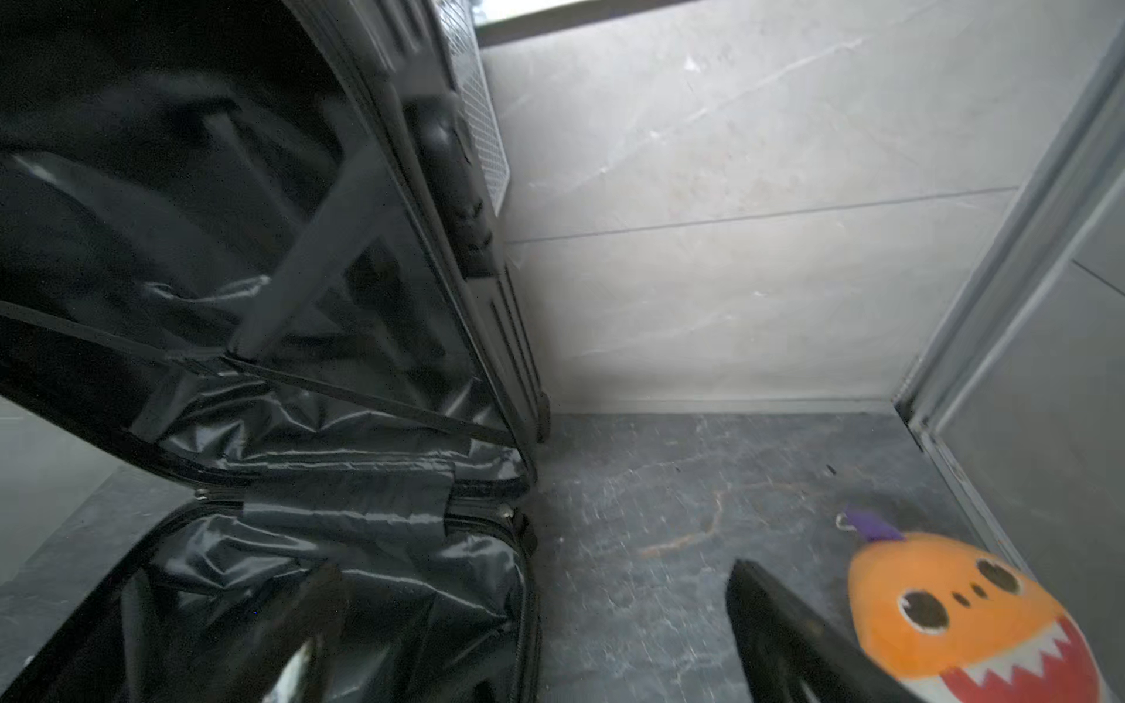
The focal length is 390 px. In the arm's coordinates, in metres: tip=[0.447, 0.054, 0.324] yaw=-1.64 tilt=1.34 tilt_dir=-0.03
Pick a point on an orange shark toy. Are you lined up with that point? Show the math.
Orange shark toy: pixel (967, 616)
Where the gripper would land if lowered straight down: below the picture
Offset right in the picture ≈ 0.233 m
Offset up in the picture ≈ 0.053 m
Picture right, in the arm's axes = (cos(yaw), sin(yaw)) = (cos(-1.64), sin(-1.64)) = (-0.069, -0.998)
Picture up, in the arm's axes = (-sin(yaw), cos(yaw)) = (0.998, -0.069)
Move = offset right * picture right + offset up * picture up = 0.233 * (-0.069, -0.998) + 0.053 * (0.998, -0.069) = (0.037, -0.236) m
New position = tip + move = (0.447, 0.054) + (0.037, -0.236) = (0.484, -0.182) m
Distance to move = sqrt(0.037^2 + (-0.236)^2) = 0.239 m
Lined up (within 0.02 m)? 0.239 >= 0.02, so no
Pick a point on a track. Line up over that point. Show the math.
Track: pixel (530, 634)
Where the gripper would land if lowered straight down: below the picture
Offset right in the picture ≈ -0.048 m
Offset up in the picture ≈ 0.055 m
Picture right, in the arm's axes = (cos(yaw), sin(yaw)) = (cos(-1.64), sin(-1.64)) = (-0.069, -0.998)
Picture up, in the arm's axes = (-sin(yaw), cos(yaw)) = (0.998, -0.069)
Move = offset right * picture right + offset up * picture up = -0.048 * (-0.069, -0.998) + 0.055 * (0.998, -0.069) = (0.058, 0.044) m
New position = tip + move = (0.447, 0.054) + (0.058, 0.044) = (0.505, 0.098) m
Distance to move = sqrt(0.058^2 + 0.044^2) = 0.073 m
Lined up before moving (within 0.02 m)? 0.073 >= 0.02, so no
